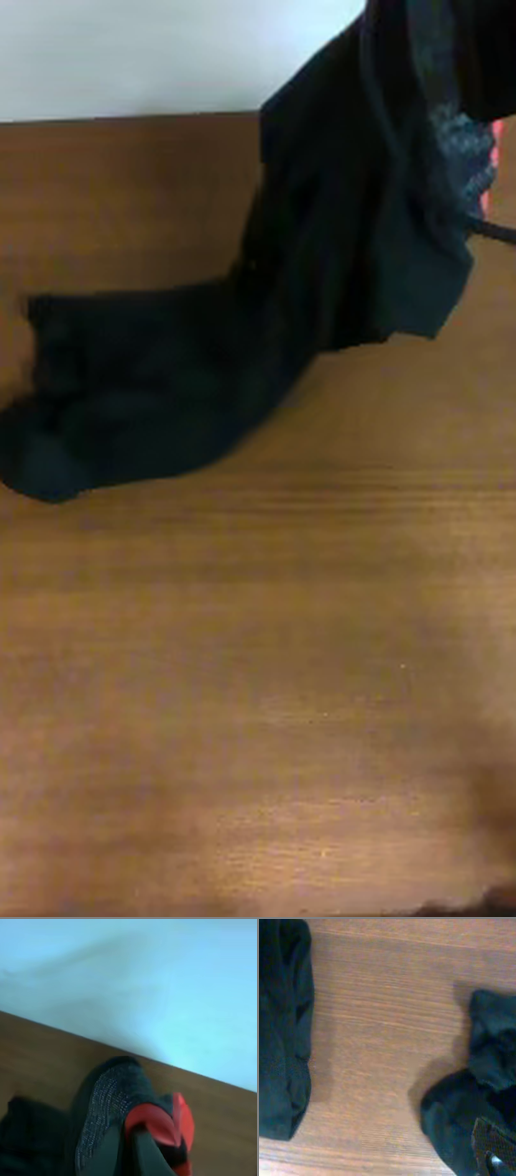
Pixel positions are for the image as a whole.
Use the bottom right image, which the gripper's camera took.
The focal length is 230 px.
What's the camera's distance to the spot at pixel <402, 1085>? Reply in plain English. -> Close to 26.1 centimeters.
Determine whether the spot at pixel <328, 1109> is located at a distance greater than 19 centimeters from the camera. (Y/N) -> Y.
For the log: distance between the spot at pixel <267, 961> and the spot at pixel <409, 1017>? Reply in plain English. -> Around 15.7 centimeters.
